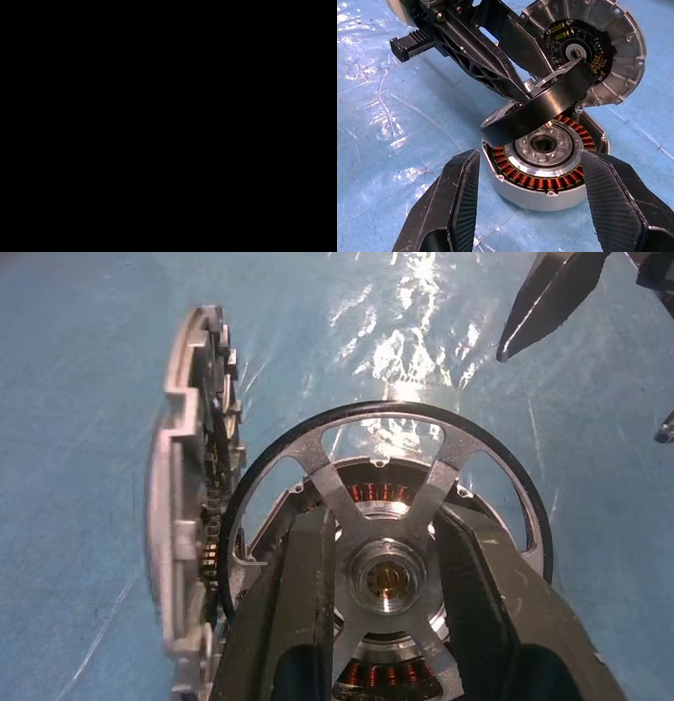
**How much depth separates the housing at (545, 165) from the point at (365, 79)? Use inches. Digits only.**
4.7

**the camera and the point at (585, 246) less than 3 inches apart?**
no

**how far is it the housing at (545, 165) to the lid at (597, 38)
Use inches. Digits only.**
3.3

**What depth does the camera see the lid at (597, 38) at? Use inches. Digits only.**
5.7

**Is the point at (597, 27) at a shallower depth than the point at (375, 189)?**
yes

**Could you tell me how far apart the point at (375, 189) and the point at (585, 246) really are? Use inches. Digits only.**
6.2

